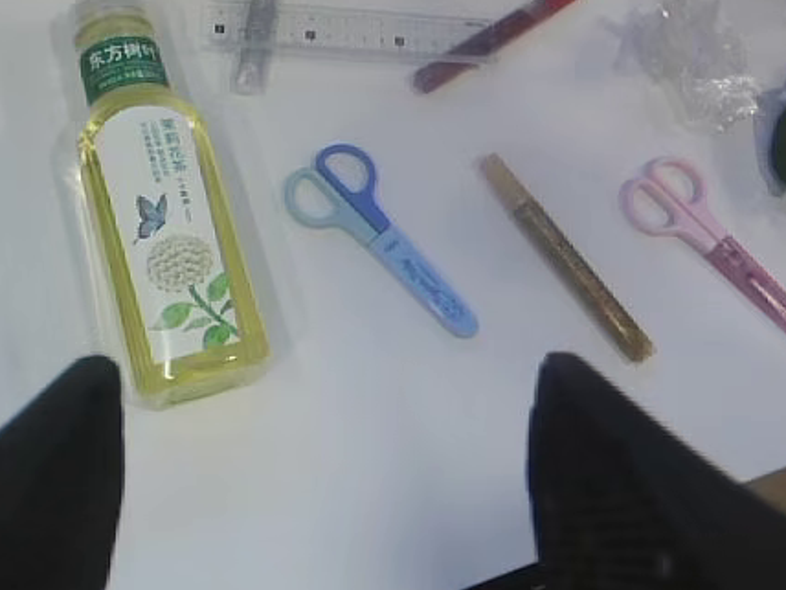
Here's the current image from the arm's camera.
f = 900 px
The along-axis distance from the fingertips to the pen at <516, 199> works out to thirty-four centimetres.
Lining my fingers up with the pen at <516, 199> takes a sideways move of ten centimetres right.
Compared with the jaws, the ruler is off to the right.
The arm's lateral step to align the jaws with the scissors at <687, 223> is twenty centimetres right.
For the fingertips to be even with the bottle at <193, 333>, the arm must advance twenty-three centimetres.
